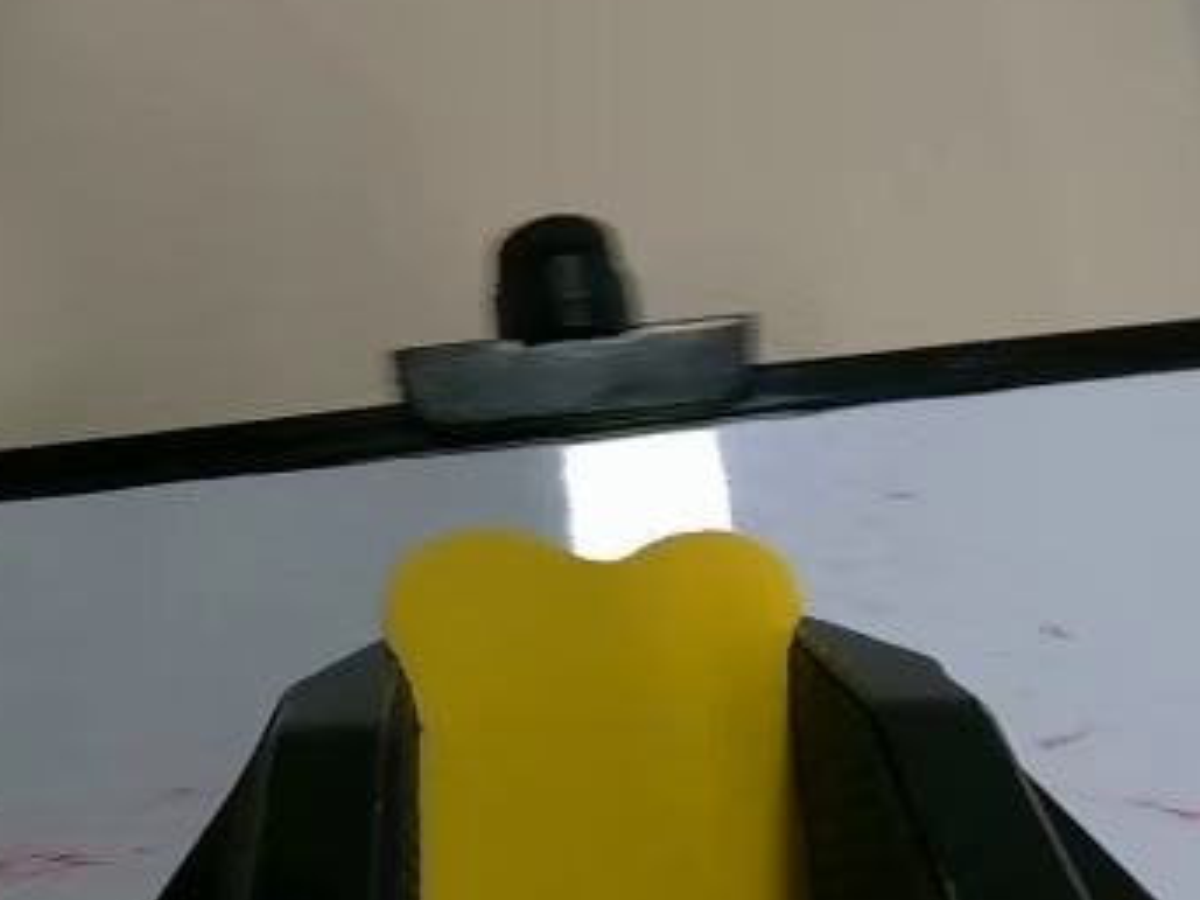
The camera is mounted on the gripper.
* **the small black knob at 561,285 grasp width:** 0.012 meters
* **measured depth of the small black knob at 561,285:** 0.125 meters
